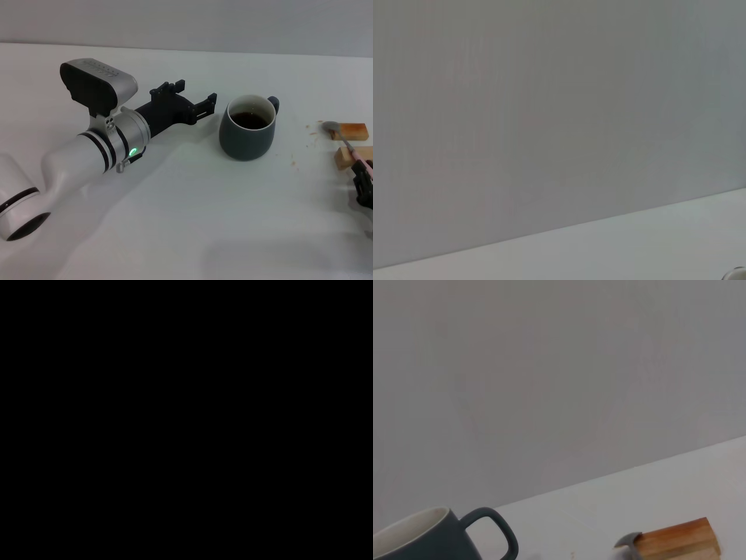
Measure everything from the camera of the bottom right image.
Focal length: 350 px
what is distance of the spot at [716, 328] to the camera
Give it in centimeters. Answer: 42.3 cm
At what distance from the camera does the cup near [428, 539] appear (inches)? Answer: 10.0 in
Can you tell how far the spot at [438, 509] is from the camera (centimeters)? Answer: 30.6 cm
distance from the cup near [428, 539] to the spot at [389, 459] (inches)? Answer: 13.4 in
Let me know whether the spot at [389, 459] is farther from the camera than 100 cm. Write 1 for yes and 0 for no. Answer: 0
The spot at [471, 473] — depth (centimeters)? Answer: 53.0 cm
